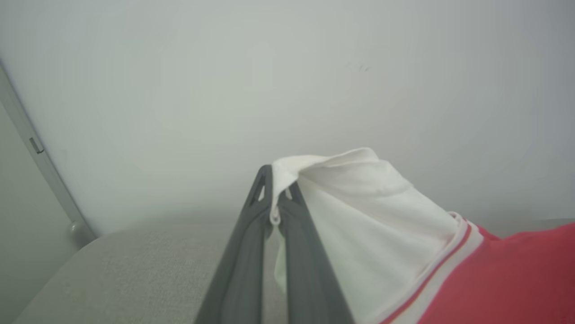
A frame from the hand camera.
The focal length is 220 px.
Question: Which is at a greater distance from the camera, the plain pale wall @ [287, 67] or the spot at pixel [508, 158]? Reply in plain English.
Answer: Looks like the spot at pixel [508, 158].

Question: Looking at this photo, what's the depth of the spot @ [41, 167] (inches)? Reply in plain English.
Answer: Looks like 17.4in.

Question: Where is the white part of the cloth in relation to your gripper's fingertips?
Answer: The white part of the cloth is at your fingertips and hangs down to the right of them.

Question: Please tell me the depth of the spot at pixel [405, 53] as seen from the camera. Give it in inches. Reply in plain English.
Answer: It's about 15.1in away.

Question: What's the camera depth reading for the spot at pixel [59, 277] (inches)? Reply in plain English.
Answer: Somewhere near 11.8in.

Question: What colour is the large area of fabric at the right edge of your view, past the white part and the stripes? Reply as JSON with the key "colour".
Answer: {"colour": "red"}

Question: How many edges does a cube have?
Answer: Twelve edges

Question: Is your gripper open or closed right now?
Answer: Closed, or nearly so

